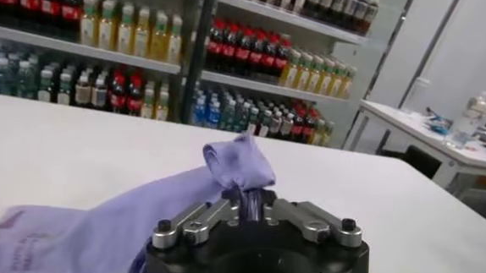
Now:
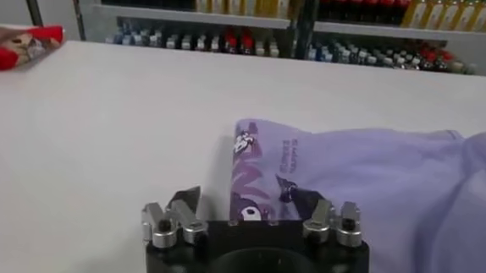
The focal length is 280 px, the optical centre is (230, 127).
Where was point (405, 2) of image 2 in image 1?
[280, 65]
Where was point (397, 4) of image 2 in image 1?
[274, 66]
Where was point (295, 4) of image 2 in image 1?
[185, 52]
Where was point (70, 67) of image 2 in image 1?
out of view
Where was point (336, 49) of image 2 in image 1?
[224, 97]
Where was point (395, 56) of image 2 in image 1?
[275, 109]
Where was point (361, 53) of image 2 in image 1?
[245, 104]
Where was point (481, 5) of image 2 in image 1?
[335, 77]
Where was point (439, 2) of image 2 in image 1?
[307, 69]
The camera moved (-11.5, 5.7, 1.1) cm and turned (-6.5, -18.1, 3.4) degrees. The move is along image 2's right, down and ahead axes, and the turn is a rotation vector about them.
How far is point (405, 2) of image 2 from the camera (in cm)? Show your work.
In image 1: (280, 65)
Lens distortion: small
Without the rotation = (280, 65) rotated by (6.5, 18.1, -3.4) degrees = (378, 15)
Disparity in x = 378 - 405 = -27 px
Pixels from centre = 378 - 230 = 148 px
Depth = (focal length * move right - pixels from centre * move ahead) / disparity = (280 * (-11.5) - 148 * 1.1) / (-27) = (-3220 - 162.8) / (-27) = -3382.8 / (-27) = 125.3 cm
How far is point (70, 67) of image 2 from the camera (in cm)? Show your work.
In image 1: out of view, so can't triangulate
Depth by eye: about 45.4 cm
